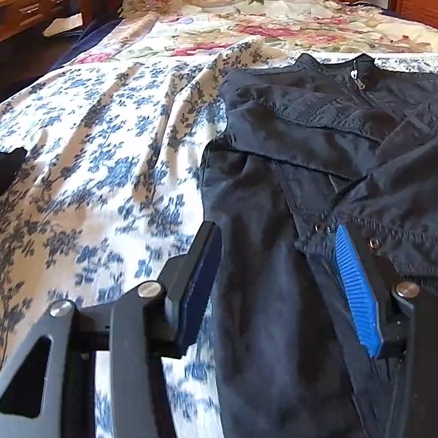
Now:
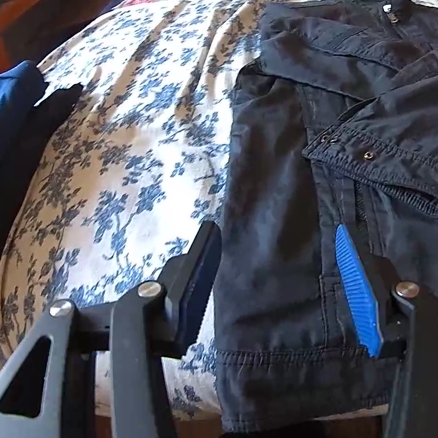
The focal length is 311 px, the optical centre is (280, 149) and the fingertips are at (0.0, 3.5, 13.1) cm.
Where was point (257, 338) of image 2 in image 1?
out of view
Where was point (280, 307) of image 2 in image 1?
out of view
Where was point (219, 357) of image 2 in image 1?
out of view
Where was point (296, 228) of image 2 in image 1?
[310, 341]
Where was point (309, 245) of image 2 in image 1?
[331, 360]
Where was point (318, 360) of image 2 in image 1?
out of view
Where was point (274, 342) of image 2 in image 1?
out of view
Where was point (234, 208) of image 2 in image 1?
[228, 327]
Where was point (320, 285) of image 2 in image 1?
[356, 407]
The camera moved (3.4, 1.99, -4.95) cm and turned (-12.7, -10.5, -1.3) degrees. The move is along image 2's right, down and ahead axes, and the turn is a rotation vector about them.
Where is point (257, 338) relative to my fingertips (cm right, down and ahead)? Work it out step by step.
Same point in image 1: out of view, so can't triangulate
Depth: about 15.3 cm
Right of the camera: about -1.3 cm
Down from the camera: about 10.7 cm
From the fingertips = (right, down, depth) - fingertips = (-1.3, 10.7, 15.3) - (0.0, 3.5, 13.1) = (-1.3, 7.2, 2.2) cm
If I closed now, would that point be between the fingertips? no
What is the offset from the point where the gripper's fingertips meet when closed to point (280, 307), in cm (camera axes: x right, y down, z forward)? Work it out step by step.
Same point in image 1: out of view, so can't triangulate
Depth: about 16.8 cm
Right of the camera: about 0.0 cm
Down from the camera: about 9.4 cm
From the fingertips = (right, down, depth) - fingertips = (0.0, 9.4, 16.8) - (0.0, 3.5, 13.1) = (0.0, 5.9, 3.7) cm
If I closed now, would that point be between the fingertips? no
